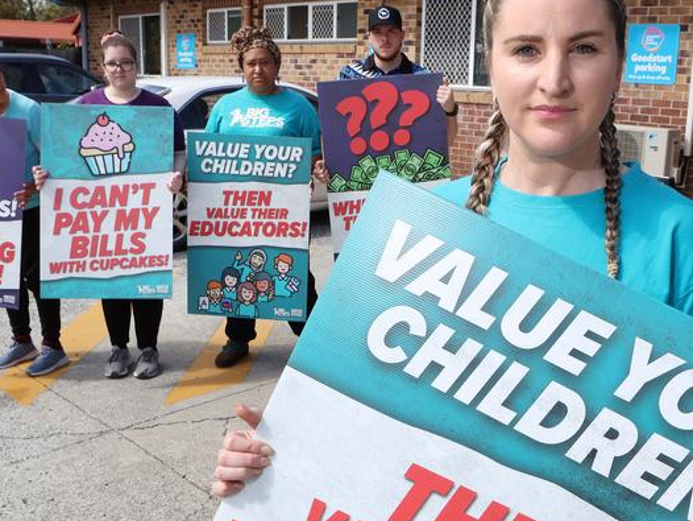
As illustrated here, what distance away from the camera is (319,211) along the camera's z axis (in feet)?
28.7

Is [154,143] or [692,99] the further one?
[692,99]

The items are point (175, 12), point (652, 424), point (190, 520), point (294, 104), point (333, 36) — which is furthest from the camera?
point (175, 12)

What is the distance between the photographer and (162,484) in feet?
11.3

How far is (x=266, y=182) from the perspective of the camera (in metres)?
4.70

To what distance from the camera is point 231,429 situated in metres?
4.01

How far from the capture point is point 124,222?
452 cm

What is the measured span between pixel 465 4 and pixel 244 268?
7.38 meters

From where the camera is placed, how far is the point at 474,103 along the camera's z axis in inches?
425

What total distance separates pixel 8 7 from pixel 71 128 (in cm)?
5705

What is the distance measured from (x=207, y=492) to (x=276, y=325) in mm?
2459

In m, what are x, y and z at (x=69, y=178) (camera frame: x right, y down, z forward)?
(-1.54, -0.45, 4.43)

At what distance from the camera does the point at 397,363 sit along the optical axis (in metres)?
1.28

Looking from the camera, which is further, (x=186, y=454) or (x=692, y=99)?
(x=692, y=99)

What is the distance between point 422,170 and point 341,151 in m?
0.48

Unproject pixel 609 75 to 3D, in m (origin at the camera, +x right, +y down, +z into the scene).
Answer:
(0.42, -0.29, 1.25)

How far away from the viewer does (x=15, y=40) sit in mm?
39332

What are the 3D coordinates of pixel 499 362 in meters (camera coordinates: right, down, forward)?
(0.24, 0.16, 1.24)

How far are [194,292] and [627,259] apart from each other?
12.3 feet

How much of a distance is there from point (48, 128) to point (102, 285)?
91cm

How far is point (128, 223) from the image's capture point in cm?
452

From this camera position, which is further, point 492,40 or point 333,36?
point 333,36

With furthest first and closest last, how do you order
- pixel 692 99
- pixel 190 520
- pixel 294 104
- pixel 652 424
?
pixel 692 99 → pixel 294 104 → pixel 190 520 → pixel 652 424
